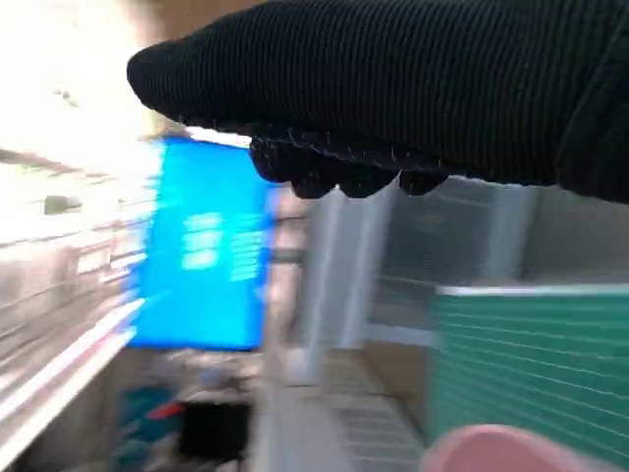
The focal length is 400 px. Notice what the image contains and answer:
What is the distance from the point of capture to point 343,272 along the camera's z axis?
12.97 inches

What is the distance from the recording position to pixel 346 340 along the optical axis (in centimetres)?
33.4

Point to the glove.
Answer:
(393, 88)
